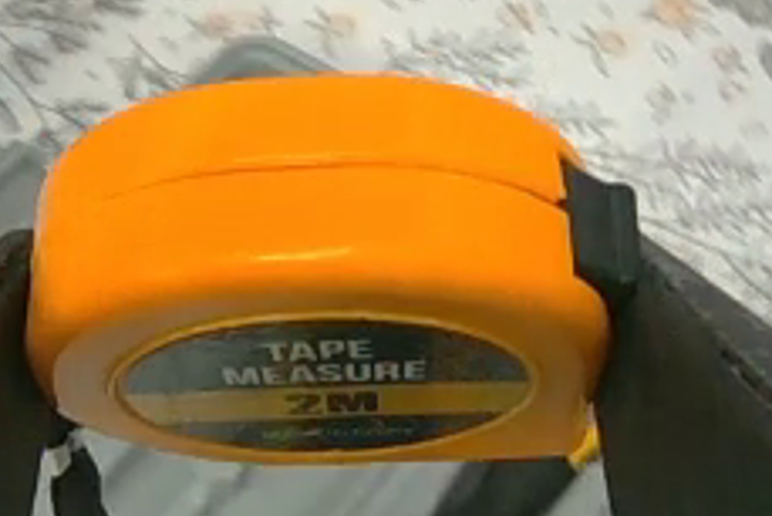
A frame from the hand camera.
depth at the tape measure seen at (335, 268): 4.3 inches
width of the tape measure seen at (335, 268): 2.1 inches
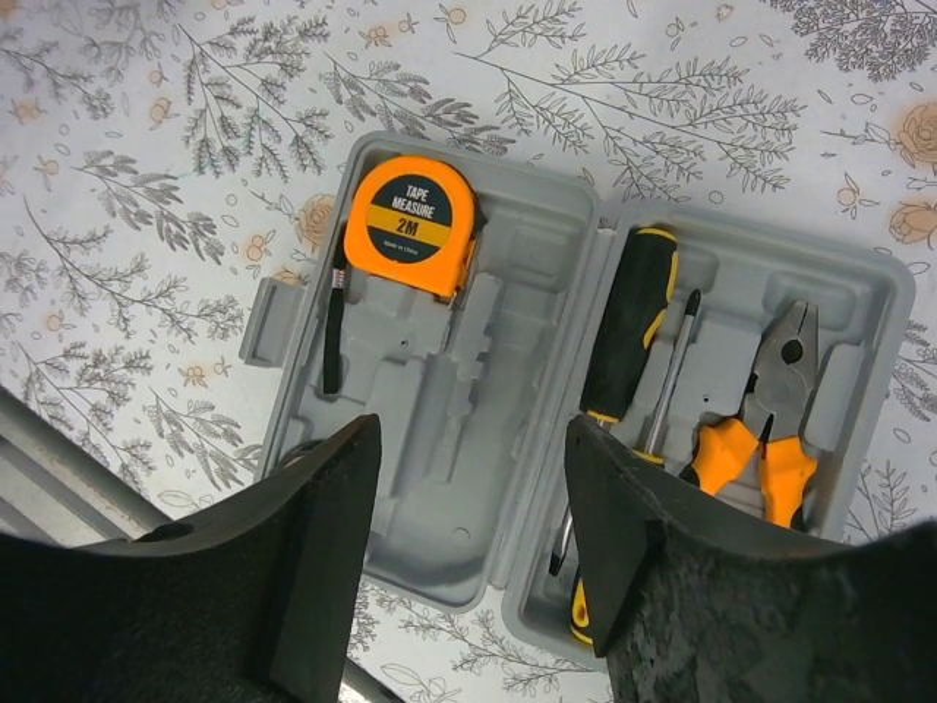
depth at the round orange tape measure: 10.2 inches
width of the round orange tape measure: 2.3 inches
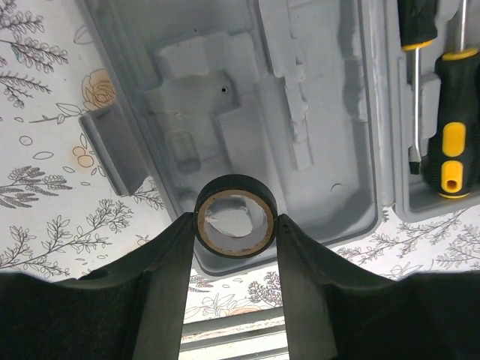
depth at the black-and-yellow screwdriver seen at (454, 148): 6.3 inches
width of the black tape roll: 1.5 inches
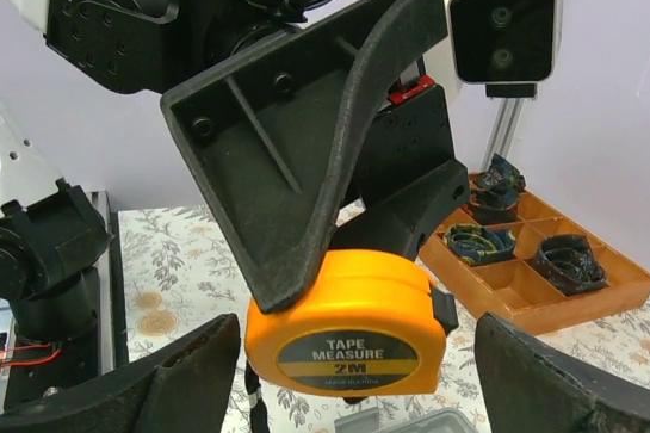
depth at the round orange tape measure: 4.6 inches
